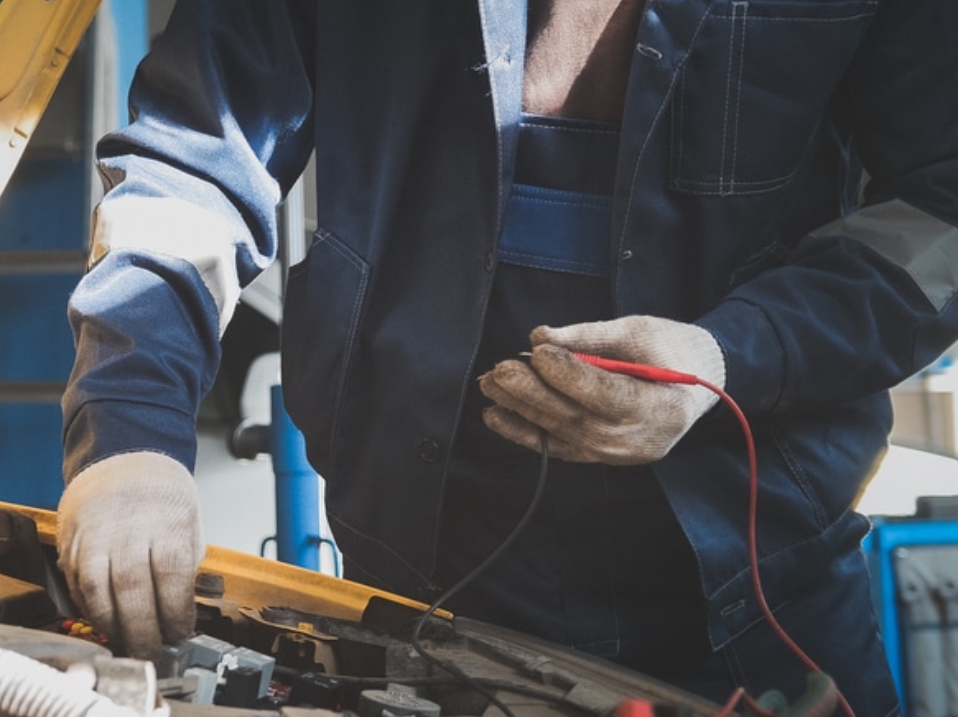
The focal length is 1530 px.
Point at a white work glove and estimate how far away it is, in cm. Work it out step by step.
Location: (601, 393)
Edges: (486, 410), (725, 370)
Span in pixels = √((725 − 486)² + (410 − 370)²) = 242 px
True span ≈ 18.2 cm
Distance from the camera = focal length × true span / span in pixels = 1530 × 18.2 / 242 = 115.1 cm
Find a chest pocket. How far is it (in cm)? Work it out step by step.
Location: (758, 91)
Edges: (682, 191), (825, 4)
Span in pixels = √((825 − 682)² + (191 − 4)²) = 235 px
True span ≈ 19.5 cm
Distance from the camera = focal length × true span / span in pixels = 1530 × 19.5 / 235 = 127.0 cm
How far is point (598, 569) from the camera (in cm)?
129.8
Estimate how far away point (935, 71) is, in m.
1.259
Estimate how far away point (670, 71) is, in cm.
124.4
